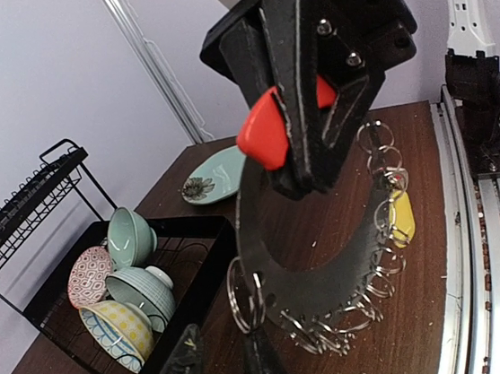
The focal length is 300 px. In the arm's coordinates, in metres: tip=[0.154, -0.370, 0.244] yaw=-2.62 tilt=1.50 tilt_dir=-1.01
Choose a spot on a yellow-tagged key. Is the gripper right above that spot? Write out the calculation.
Yellow-tagged key: pixel (401, 208)
Spot straight below the gripper: below the picture
Gap right in the picture ≈ 0.098 m
Gap up in the picture ≈ 0.086 m
Picture right, in the arm's axes = (cos(yaw), sin(yaw)) = (cos(-2.62), sin(-2.62)) = (-0.867, -0.498)
Picture up, in the arm's axes = (-sin(yaw), cos(yaw)) = (0.498, -0.867)
Move = gap right · picture right + gap up · picture up = 0.098 · (-0.867, -0.498) + 0.086 · (0.498, -0.867) = (-0.042, -0.123) m
New position = tip + move = (0.154, -0.370) + (-0.042, -0.123) = (0.112, -0.493) m
Distance to move = √((-0.042)² + (-0.123)²) = 0.130 m
Lined up (within 0.02 m)? 0.130 ≥ 0.02, so no
